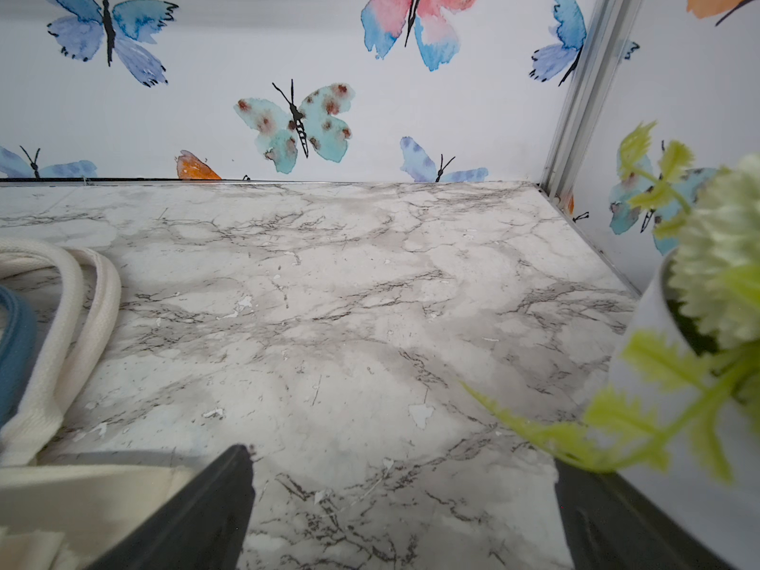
to get to the bag seen at (85,493), which way does the gripper go and how far on each axis
(Unit: millimetres) Left by 145 mm, down by 59 mm and forward by 28 mm.
